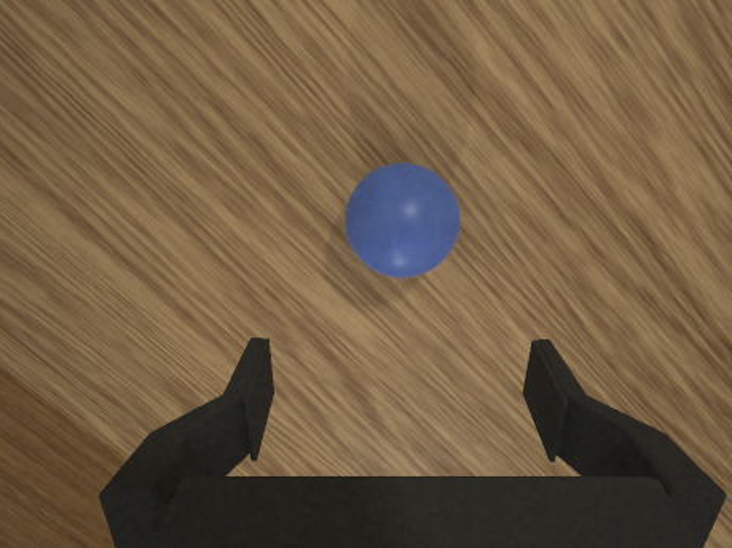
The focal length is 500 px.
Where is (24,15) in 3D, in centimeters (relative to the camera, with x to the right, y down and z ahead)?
(-20.8, -15.9, 30.2)

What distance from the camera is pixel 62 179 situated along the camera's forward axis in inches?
13.93

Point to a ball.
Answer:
(402, 220)

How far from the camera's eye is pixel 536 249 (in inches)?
12.50

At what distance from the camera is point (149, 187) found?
34.5 cm

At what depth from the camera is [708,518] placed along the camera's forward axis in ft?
0.358

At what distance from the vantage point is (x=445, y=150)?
29.7 centimetres

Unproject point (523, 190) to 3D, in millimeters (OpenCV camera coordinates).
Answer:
(97, -52, 301)

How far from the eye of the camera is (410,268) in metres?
0.270

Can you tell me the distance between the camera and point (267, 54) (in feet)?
0.947

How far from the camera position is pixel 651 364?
34.3cm

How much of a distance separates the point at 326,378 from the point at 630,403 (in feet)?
0.747
